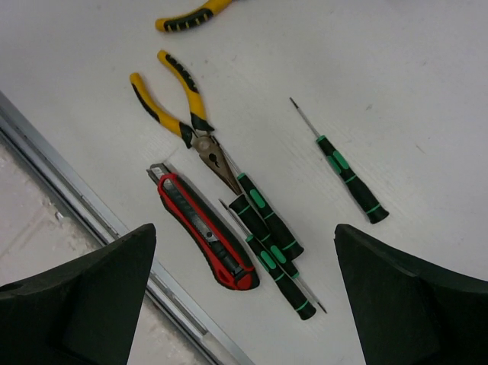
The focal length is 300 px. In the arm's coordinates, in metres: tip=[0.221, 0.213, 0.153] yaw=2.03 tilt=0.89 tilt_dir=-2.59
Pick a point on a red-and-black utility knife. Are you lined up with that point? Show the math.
Red-and-black utility knife: pixel (202, 228)
Going straight down, the gripper lands at: (263, 214)
Error right in the picture ≈ -0.060 m
Error up in the picture ≈ -0.013 m
Picture right, in the arm's axes = (cos(yaw), sin(yaw)) = (cos(2.03), sin(2.03)) = (-0.443, 0.896)
Picture up, in the arm's axes = (-sin(yaw), cos(yaw)) = (-0.896, -0.443)
Move = error right * picture right + error up * picture up = -0.060 * (-0.443, 0.896) + (-0.013) * (-0.896, -0.443) = (0.038, -0.048) m
Target = tip + move = (0.221, 0.213) + (0.038, -0.048) = (0.259, 0.165) m
Distance to move = sqrt(0.038^2 + (-0.048)^2) = 0.061 m
Lined up (within 0.02 m)? 0.061 >= 0.02, so no
